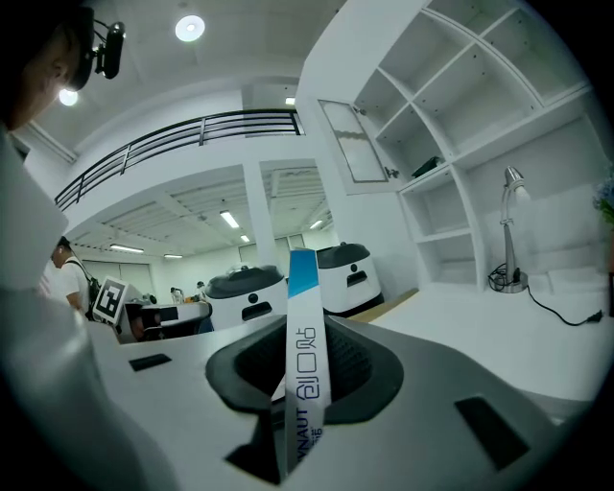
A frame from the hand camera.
What's the additional depth of point (191, 175) compared with point (262, 329)? Use centimeters. No need to be exact.
roughly 134 cm
From this vantage point, how far off is point (366, 191)? Use centimeters. No need to be exact.
roughly 55 cm
Seen from the camera, which is farther off, point (348, 358) or point (199, 144)?
point (199, 144)
Estimate depth: point (304, 114). Use centimeters. No need to be exact.
roughly 177 cm
At what distance from the camera does point (240, 332) appear? Use centimeters. No need to be exact.
roughly 7 cm
